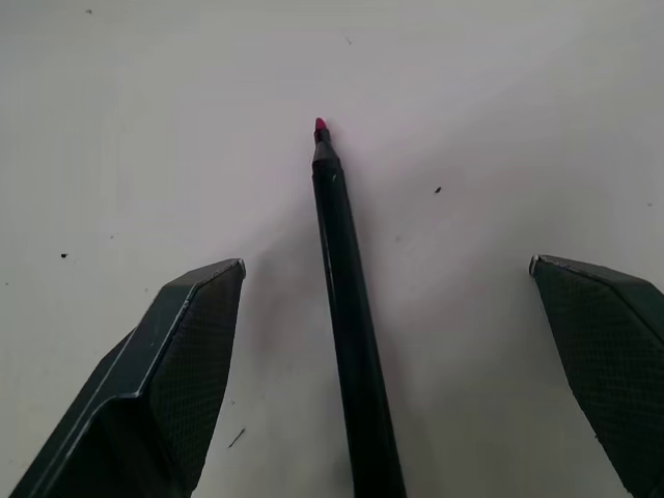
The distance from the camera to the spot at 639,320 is 6.5 cm.
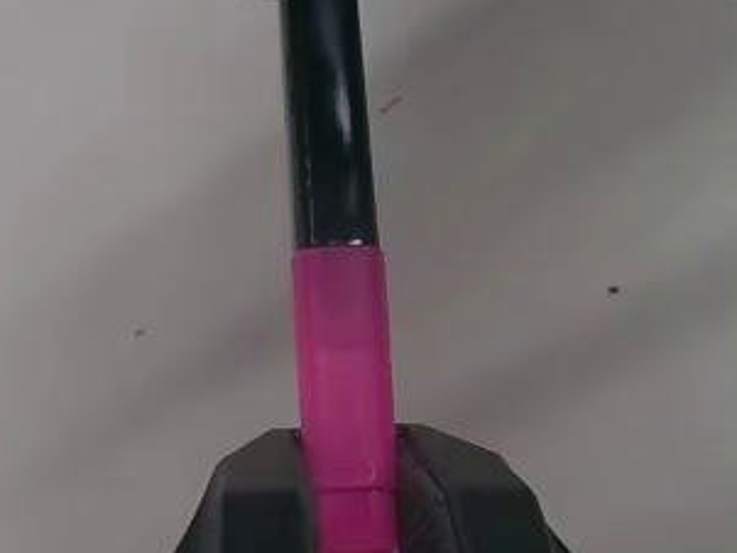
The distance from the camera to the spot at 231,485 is 8.0 cm.
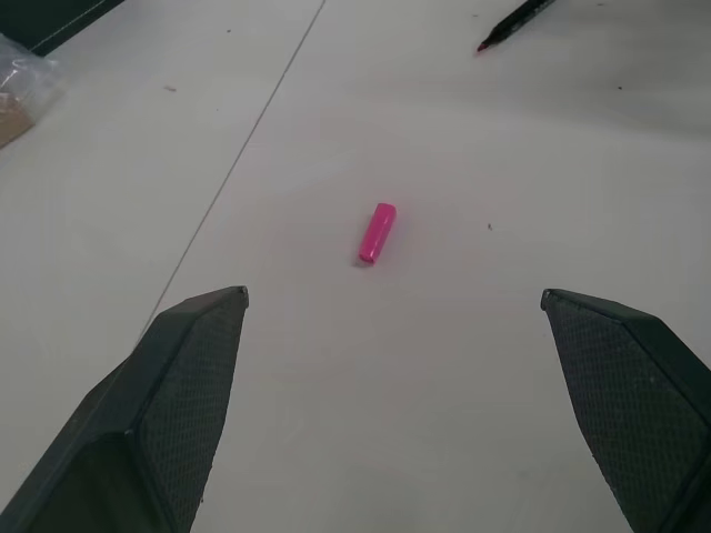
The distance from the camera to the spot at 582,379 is 8.6 cm.
